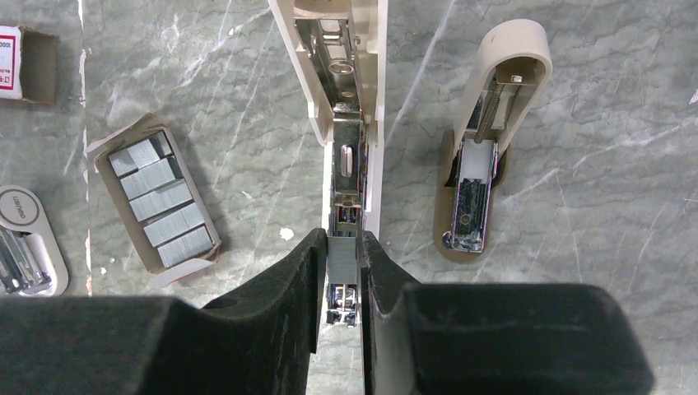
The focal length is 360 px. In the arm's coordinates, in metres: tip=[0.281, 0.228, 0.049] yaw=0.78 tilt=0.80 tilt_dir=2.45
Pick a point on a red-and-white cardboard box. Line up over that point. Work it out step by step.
Red-and-white cardboard box: pixel (27, 45)
Where the gripper would land: (342, 239)
Gap right in the image ≈ -0.164 m
Gap up in the image ≈ 0.092 m
Image right, in the arm's axes = (cos(yaw), sin(yaw)) = (cos(0.78), sin(0.78)) = (0.711, 0.703)
Image up, in the arm's axes = (-sin(yaw), cos(yaw)) = (-0.703, 0.711)
Move = gap right × image right + gap up × image up = -0.164 × (0.711, 0.703) + 0.092 × (-0.703, 0.711) = (-0.181, -0.050) m
Target = tip + move = (0.281, 0.228) + (-0.181, -0.050) = (0.100, 0.178) m
Length of the move = √((-0.181)² + (-0.050)²) = 0.188 m
Lined up to begin with (within 0.02 m)? 0.188 ≥ 0.02, so no
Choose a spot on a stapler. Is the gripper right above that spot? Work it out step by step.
Stapler: pixel (512, 69)
Where the gripper would land: (342, 239)
Gap right in the image ≈ 0.060 m
Gap up in the image ≈ 0.063 m
Image right, in the arm's axes = (cos(yaw), sin(yaw)) = (cos(0.78), sin(0.78)) = (0.711, 0.703)
Image up, in the arm's axes = (-sin(yaw), cos(yaw)) = (-0.703, 0.711)
Move = gap right × image right + gap up × image up = 0.060 × (0.711, 0.703) + 0.063 × (-0.703, 0.711) = (-0.002, 0.087) m
Target = tip + move = (0.281, 0.228) + (-0.002, 0.087) = (0.279, 0.315) m
Length of the move = √((-0.002)² + 0.087²) = 0.087 m
Lined up (within 0.02 m)? 0.087 ≥ 0.02, so no
